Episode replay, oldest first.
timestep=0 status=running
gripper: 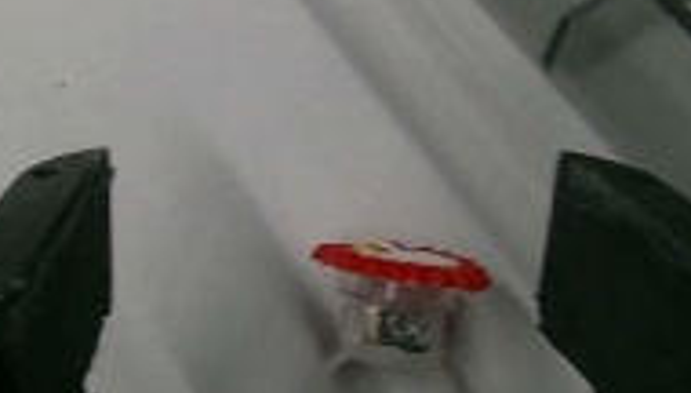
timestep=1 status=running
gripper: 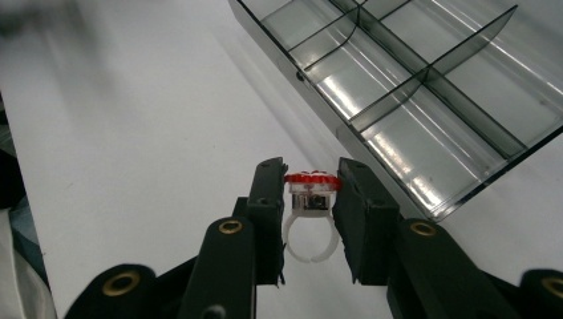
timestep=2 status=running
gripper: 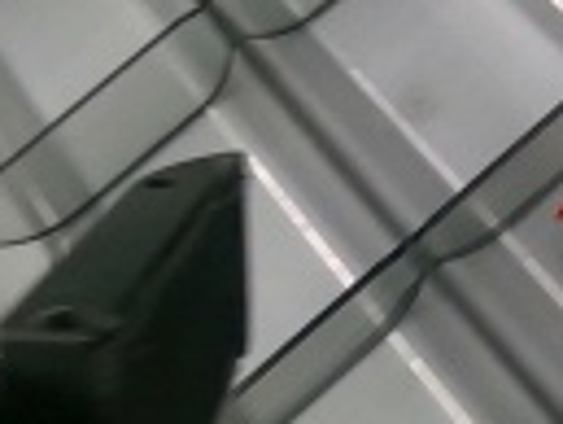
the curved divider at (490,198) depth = 0.15 m
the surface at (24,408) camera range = 0.07 m
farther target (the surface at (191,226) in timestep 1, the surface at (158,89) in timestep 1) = The surface at (158,89) in timestep 1
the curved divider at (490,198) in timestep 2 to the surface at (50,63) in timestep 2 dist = 0.11 m
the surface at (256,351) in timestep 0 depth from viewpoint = 0.12 m
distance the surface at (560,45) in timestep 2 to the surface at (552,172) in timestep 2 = 0.03 m
